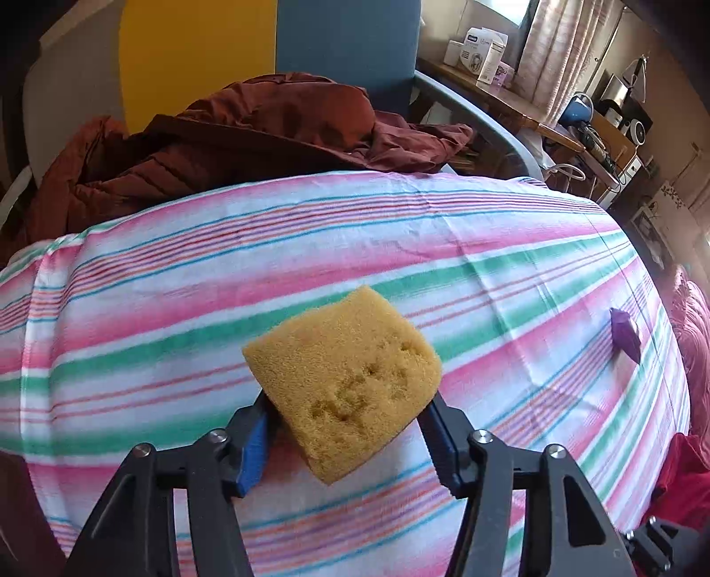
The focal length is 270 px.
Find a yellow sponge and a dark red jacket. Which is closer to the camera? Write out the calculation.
Yellow sponge: pixel (344, 389), depth ≈ 9.3 cm
Dark red jacket: pixel (222, 146), depth ≈ 21.6 cm
Depths: 9.3 < 21.6
Answer: yellow sponge
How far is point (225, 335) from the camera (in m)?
0.13
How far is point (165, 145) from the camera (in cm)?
20.7
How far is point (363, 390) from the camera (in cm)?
9.3
